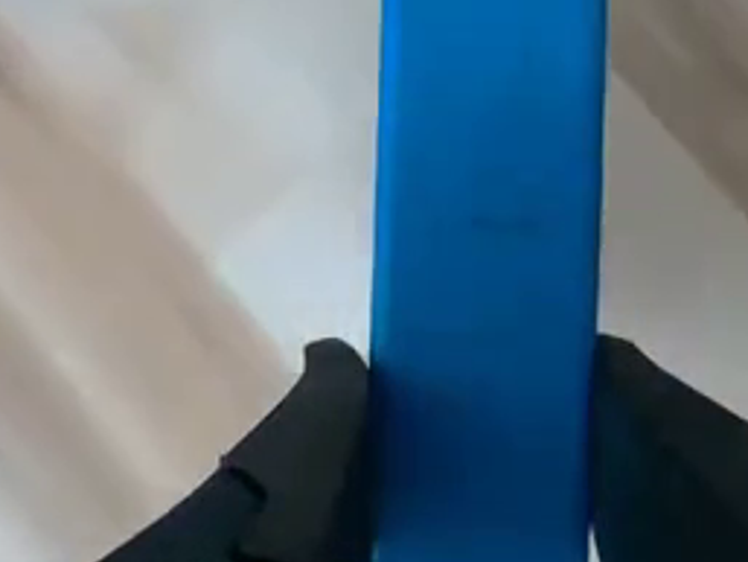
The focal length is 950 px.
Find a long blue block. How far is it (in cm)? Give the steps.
Location: (490, 85)
Edge pixels: (372, 294), (593, 302)
Apparent span = sqrt((593 - 372)^2 + (302 - 294)^2) = 221 px
True span ≈ 2.3 cm
Distance = focal length * true span / apparent span = 950 * 2.3 / 221 = 9.9 cm
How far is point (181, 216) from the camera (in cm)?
19.6
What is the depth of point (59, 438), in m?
0.214
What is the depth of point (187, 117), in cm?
19.2
